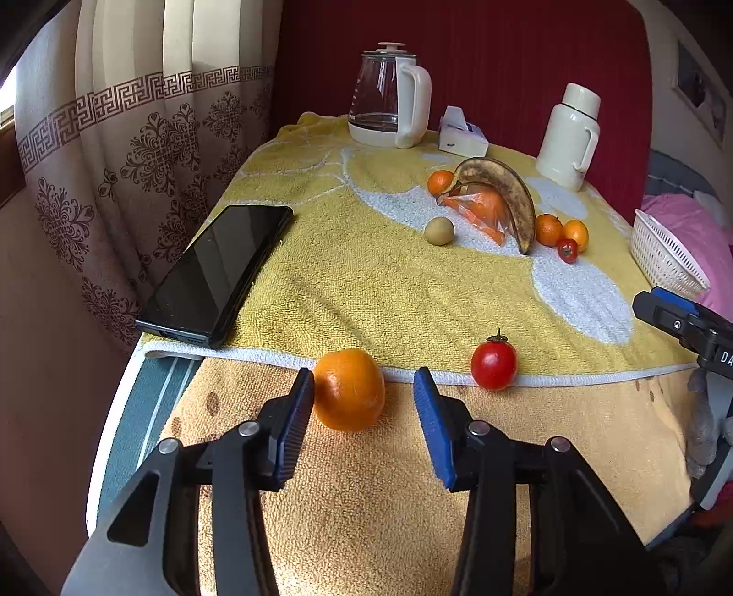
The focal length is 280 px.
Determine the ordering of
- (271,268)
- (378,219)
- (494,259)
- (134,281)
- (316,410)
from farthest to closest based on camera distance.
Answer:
(134,281)
(378,219)
(494,259)
(271,268)
(316,410)

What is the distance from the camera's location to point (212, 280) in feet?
0.589

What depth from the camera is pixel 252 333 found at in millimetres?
157

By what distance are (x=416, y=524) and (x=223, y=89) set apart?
844 mm

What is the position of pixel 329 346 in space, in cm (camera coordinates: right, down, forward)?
(-2.0, 2.5, 16.1)

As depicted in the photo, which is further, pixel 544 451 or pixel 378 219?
pixel 378 219

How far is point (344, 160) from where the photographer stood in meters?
0.358

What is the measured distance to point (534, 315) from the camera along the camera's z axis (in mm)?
194

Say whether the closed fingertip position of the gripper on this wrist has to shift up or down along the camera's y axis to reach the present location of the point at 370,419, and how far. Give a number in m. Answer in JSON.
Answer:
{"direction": "down", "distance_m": 0.018}

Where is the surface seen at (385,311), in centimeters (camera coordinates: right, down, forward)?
(1.5, 0.6, 18.8)

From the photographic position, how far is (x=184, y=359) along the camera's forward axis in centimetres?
16.4

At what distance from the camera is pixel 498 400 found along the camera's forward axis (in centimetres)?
15.0

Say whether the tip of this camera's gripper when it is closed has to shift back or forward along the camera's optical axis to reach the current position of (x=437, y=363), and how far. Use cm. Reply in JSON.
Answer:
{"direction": "forward", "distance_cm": 3.3}

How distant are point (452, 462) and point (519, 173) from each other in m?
0.562

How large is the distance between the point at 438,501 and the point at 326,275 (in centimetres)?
16.3

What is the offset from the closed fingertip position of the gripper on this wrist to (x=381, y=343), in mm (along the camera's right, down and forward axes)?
(11, -10, 40)

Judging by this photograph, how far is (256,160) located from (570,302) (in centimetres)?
42.1

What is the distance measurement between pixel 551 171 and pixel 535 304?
477 millimetres

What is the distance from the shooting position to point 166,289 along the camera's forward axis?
170 millimetres

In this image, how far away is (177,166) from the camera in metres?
0.434

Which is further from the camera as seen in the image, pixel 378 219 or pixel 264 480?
pixel 378 219

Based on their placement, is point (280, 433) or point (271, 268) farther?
point (271, 268)

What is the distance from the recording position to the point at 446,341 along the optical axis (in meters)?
0.174

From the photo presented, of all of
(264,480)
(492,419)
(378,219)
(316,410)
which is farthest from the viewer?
(378,219)

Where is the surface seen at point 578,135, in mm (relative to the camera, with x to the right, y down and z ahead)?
(443, -342, 374)

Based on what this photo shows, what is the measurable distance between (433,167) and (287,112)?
87.0cm

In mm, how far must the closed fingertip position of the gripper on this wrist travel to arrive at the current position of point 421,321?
69
